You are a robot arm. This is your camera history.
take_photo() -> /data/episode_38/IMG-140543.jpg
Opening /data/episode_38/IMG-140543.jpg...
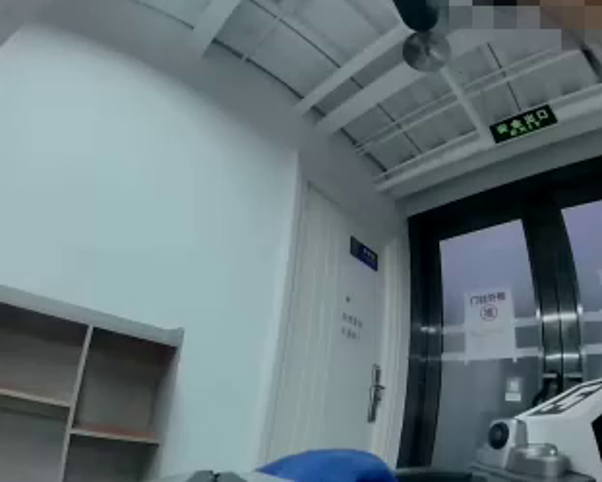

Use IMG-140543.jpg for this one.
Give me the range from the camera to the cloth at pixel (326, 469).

Around 11.5 cm

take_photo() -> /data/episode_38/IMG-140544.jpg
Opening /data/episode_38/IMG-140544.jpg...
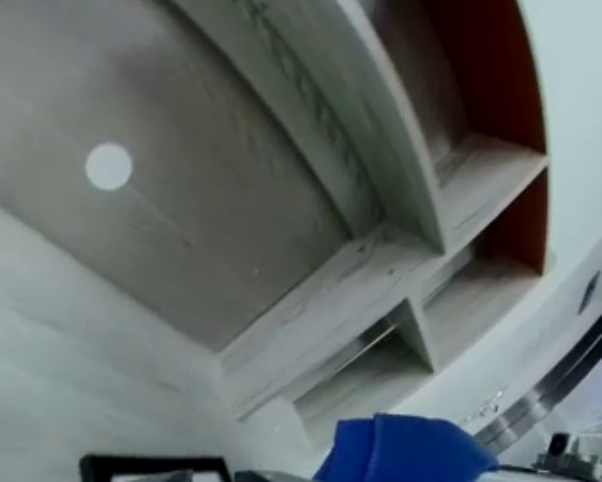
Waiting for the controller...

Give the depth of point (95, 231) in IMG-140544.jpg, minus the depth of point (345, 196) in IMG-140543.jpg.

-163.8 cm

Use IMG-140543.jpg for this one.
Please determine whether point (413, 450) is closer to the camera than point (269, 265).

No

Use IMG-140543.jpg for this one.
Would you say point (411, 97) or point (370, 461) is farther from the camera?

Point (411, 97)

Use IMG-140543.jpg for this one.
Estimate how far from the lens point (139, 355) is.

Around 75.4 cm

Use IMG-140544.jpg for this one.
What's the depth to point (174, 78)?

Around 29.1 cm

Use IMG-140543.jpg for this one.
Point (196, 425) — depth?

Around 81.0 cm

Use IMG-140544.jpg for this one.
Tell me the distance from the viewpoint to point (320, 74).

Around 31.3 cm

